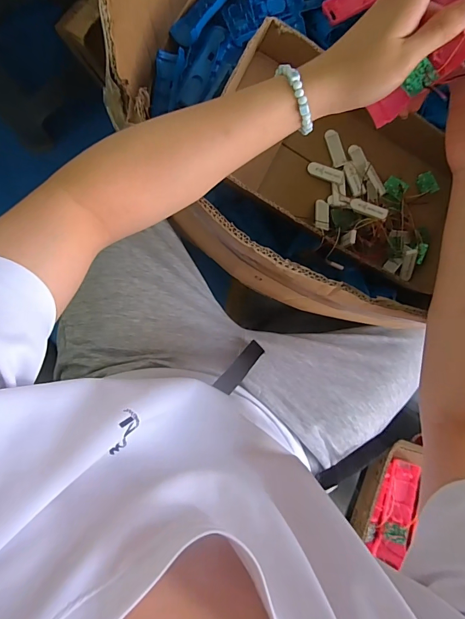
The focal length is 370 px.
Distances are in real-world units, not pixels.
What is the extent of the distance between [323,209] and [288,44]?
0.236m

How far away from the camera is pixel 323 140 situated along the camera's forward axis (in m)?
0.567

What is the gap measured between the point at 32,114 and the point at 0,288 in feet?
3.028

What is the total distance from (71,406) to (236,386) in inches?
10.96

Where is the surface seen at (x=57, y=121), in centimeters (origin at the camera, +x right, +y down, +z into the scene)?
(-46.3, -49.9, 93.7)

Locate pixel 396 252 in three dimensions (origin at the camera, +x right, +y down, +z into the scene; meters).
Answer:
(0.259, -0.092, 0.580)

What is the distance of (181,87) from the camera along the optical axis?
0.568 m

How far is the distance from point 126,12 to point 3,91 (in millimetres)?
581

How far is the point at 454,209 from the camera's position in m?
0.315

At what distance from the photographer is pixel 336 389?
551mm

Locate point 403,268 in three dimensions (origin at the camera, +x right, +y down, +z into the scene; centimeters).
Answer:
(28.2, -6.9, 60.6)

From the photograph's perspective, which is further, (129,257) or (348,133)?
(348,133)

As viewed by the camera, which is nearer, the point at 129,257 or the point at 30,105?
the point at 129,257

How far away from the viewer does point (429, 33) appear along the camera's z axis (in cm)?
25.0

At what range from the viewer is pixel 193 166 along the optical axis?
0.294m

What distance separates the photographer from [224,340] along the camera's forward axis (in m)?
0.533

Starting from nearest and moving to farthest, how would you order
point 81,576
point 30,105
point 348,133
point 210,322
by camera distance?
point 81,576 → point 210,322 → point 348,133 → point 30,105

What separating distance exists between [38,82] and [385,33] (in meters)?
0.870

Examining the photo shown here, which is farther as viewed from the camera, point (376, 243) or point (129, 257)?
point (376, 243)

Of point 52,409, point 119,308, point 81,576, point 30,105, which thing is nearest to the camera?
point 81,576

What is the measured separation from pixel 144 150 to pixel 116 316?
26.4 cm

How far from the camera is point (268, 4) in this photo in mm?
562

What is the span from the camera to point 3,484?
0.158 meters
